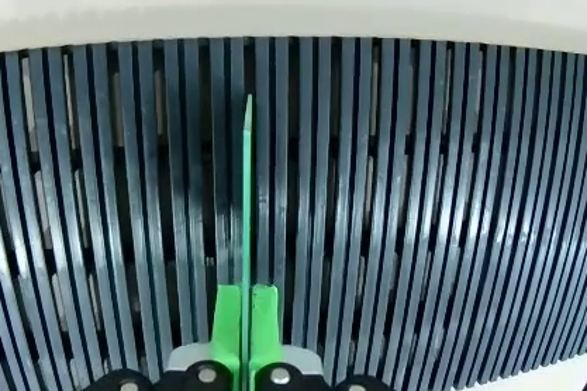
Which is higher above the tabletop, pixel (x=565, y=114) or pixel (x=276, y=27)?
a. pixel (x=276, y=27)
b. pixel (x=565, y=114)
b. pixel (x=565, y=114)
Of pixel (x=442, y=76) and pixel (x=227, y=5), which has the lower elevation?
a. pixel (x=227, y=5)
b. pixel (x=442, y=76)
a. pixel (x=227, y=5)
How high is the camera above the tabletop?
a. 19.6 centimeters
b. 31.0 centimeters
a. 19.6 centimeters
